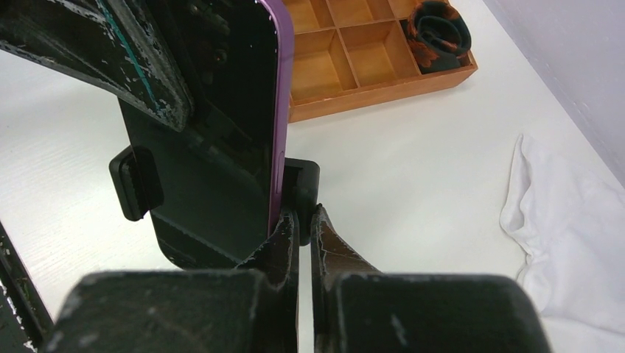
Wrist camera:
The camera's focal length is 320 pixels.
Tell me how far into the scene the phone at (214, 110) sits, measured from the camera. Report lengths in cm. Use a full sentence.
From where the picture was taken, the phone at (214, 110) is about 10.8 centimeters away.
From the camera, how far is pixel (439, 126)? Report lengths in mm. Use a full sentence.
The camera sees pixel (439, 126) at a depth of 436 millimeters.
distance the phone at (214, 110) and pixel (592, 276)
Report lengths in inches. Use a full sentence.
Measured in 3D, the distance from the phone at (214, 110) to pixel (592, 276) is 19.6 inches.
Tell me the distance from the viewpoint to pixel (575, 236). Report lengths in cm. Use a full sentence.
From where the picture was taken, pixel (575, 236) is about 42.4 centimeters away.
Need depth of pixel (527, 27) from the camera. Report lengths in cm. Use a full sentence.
In camera coordinates, pixel (527, 27) has a depth of 48.8 centimeters.
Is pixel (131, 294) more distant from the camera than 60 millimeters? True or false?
false
